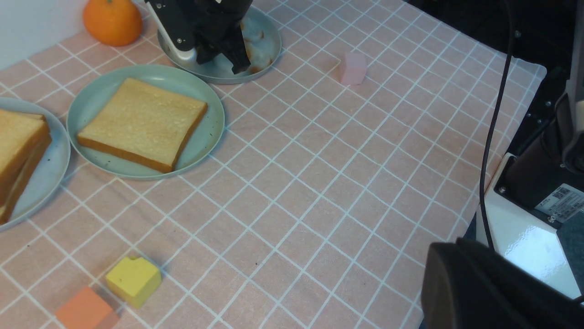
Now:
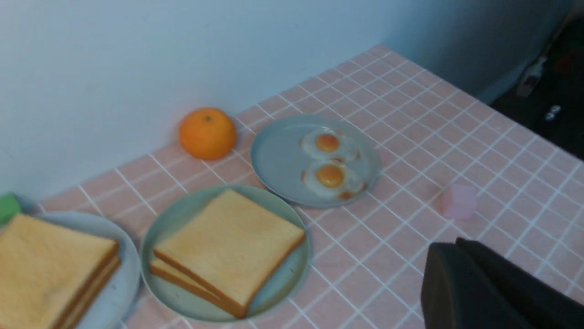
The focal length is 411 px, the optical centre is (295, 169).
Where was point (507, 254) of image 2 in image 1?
[394, 108]
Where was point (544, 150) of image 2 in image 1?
[428, 24]
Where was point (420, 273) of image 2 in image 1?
[323, 128]
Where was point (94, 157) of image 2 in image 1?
[1, 48]
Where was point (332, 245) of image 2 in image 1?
[246, 112]
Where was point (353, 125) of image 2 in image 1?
[258, 8]
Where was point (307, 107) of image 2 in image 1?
out of view
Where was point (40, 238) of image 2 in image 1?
out of view
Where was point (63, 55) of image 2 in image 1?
out of view
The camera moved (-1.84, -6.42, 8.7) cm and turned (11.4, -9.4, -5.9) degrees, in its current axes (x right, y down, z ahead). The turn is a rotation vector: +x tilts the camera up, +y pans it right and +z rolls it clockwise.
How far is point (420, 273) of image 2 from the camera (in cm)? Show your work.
In image 1: (323, 128)
Lens distortion: small
With the camera's turn undone = (323, 128) rotated by (-11.4, 9.4, 5.9) degrees = (392, 217)
Shift in y = 217 - 273 = -56 px
Pixels from centre = 217 - 169 = 48 px
Depth = (focal length · move down - pixels from centre · move ahead) / shift = (411 · (-6.42) - 48 · 8.7) / (-56) = (-2638.62 - 417.6) / (-56) = -3056.22 / (-56) = 54.6 cm
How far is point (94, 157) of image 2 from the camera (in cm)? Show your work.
In image 1: (1, 48)
Lens distortion: small
With the camera's turn undone = (1, 48) rotated by (-11.4, 9.4, 5.9) degrees = (110, 118)
Shift in y = 118 - 157 = -39 px
Pixels from centre = 118 - 169 = -51 px
Depth = (focal length · move down - pixels from centre · move ahead) / shift = (411 · (-6.42) - (-51) · 8.7) / (-39) = (-2638.62 - (-443.7)) / (-39) = -2194.92 / (-39) = 56.3 cm
